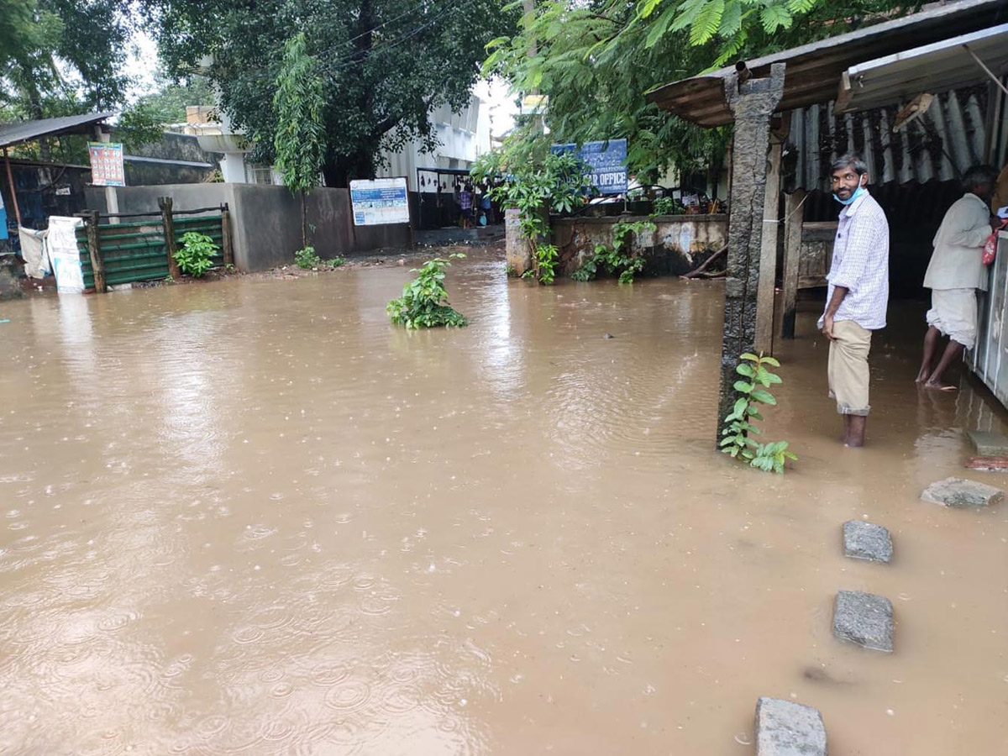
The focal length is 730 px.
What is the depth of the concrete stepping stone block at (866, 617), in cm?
293.4
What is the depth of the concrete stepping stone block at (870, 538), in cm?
352.7
